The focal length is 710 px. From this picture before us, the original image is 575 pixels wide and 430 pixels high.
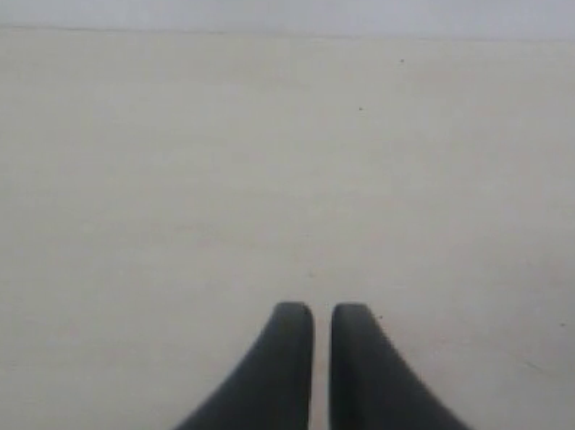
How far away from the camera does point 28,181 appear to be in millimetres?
483

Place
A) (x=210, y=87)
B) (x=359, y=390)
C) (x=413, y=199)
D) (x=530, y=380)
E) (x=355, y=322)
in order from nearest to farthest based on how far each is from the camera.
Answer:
1. (x=359, y=390)
2. (x=355, y=322)
3. (x=530, y=380)
4. (x=413, y=199)
5. (x=210, y=87)

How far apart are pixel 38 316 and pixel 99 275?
3.8 centimetres

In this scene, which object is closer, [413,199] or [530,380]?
[530,380]

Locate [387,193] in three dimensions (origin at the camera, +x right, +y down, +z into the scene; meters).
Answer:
(0.066, -0.014, 0.465)

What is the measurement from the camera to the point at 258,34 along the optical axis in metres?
0.668

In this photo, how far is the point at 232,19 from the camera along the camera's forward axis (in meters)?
0.658

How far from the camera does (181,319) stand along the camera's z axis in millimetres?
380

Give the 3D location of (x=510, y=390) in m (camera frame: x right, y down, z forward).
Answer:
(0.107, 0.084, 0.340)

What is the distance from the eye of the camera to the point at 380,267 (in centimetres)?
40.8

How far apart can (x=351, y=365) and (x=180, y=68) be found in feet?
1.798

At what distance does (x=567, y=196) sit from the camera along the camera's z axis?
0.462 m

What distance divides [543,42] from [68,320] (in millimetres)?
495

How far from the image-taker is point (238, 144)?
1.690 ft

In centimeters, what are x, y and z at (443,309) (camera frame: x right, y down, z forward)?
(8.4, 5.1, 38.2)

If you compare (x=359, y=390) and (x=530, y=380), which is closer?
(x=359, y=390)

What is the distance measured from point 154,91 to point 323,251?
0.238 m

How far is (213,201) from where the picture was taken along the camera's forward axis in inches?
18.14

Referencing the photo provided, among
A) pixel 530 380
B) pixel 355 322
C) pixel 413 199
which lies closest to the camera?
pixel 355 322

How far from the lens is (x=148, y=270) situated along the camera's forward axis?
41.1 cm

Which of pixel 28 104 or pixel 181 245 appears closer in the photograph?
pixel 181 245

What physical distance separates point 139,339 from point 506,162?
0.279m

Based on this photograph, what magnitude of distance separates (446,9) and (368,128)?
0.613ft
